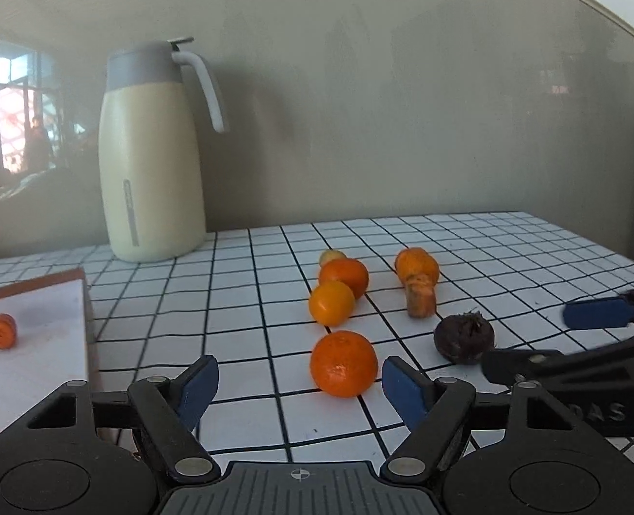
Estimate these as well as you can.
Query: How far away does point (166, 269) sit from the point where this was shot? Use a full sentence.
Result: The range from the camera to point (166, 269) is 15.3 inches.
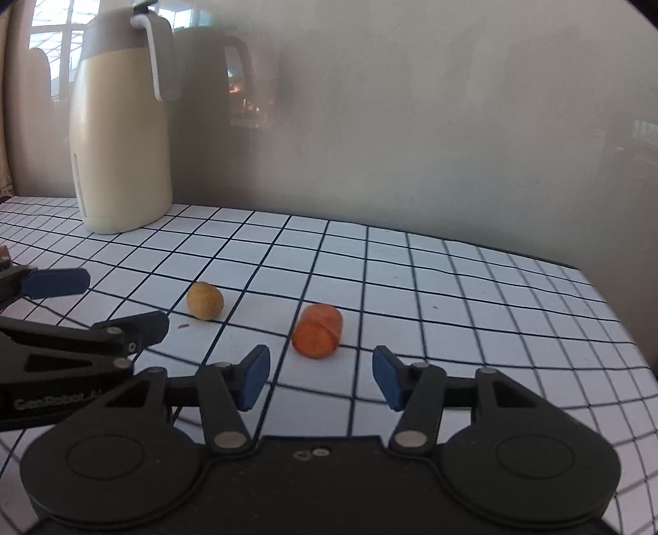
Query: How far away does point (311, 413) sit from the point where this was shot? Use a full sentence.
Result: The range from the camera to point (311, 413) is 6.1 inches.
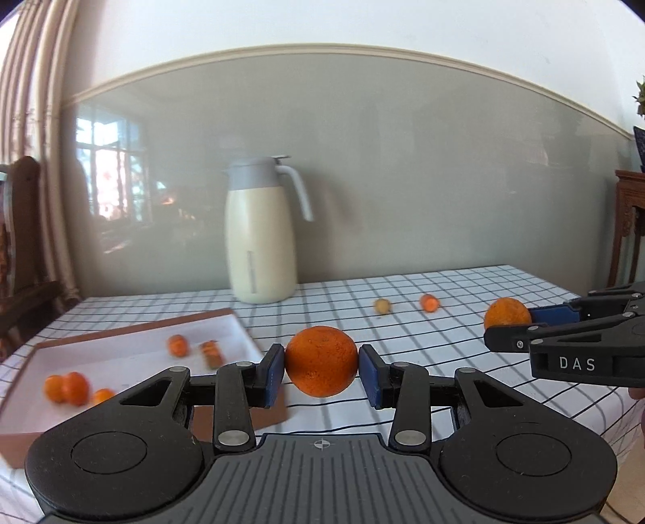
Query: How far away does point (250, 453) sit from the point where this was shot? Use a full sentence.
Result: The range from the camera to point (250, 453) is 2.2 inches.
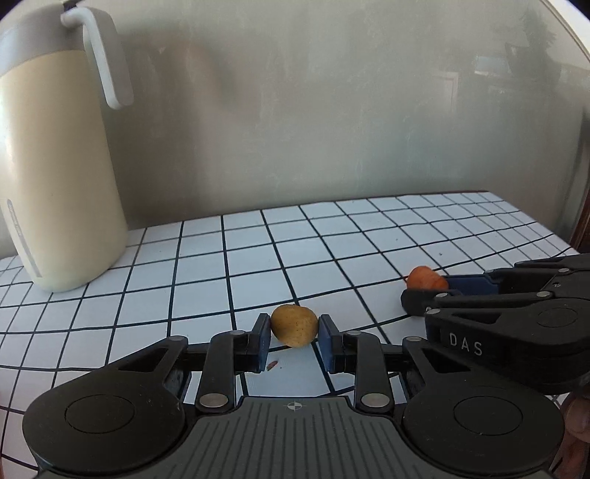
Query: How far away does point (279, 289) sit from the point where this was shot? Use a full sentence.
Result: The range from the camera to point (279, 289) is 8.2 inches.
